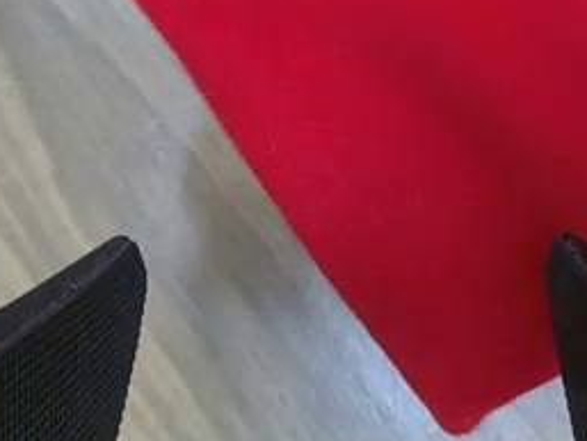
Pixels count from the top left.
Q1. Is the point at (12, 234) less than 0.42 meters away from where the picture was taken?
A1. yep

Q2. what is distance of the point at (311, 183) to the camera
Use metres.
A2. 0.161

Q3. So how far is the point at (238, 30) from the point at (12, 234)? Use metres.
A3. 0.064

